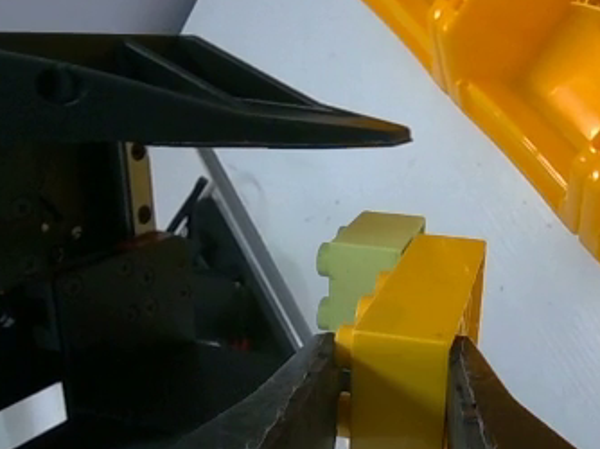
In this picture, how far from the camera is the small yellow studded plastic brick seen at (421, 318) (meters)? Answer: Measured from the camera, the small yellow studded plastic brick seen at (421, 318) is 0.142 m away.
What distance separates the lime green studded brick seen at (363, 264) from the small yellow studded plastic brick seen at (421, 318) (meters)? Answer: Measured point to point, the lime green studded brick seen at (363, 264) and the small yellow studded plastic brick seen at (421, 318) are 0.041 m apart.
I want to know how far the lime green studded brick seen at (363, 264) is from the camera. In meters, please. Answer: In camera coordinates, the lime green studded brick seen at (363, 264) has a depth of 0.181 m.
How far away from the viewer does the surface at (18, 26) sit (meters)? Answer: The surface at (18, 26) sits 0.694 m from the camera.
So which is further, the surface at (342, 2) or the surface at (342, 132)? Answer: Of the surface at (342, 2) and the surface at (342, 132), the more remote from the camera is the surface at (342, 2).
Work out how far the surface at (575, 352) is from the camera's viewpoint. In meters, please. Answer: The depth of the surface at (575, 352) is 0.385 m.
What's the range from the camera to the surface at (20, 137) (meters)? Answer: From the lens, the surface at (20, 137) is about 0.159 m away.
